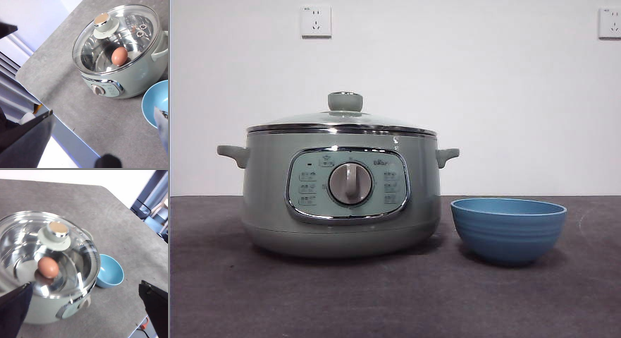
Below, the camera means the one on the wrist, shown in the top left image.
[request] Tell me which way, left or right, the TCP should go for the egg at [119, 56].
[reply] right
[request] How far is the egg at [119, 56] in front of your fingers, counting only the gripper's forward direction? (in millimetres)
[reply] 311
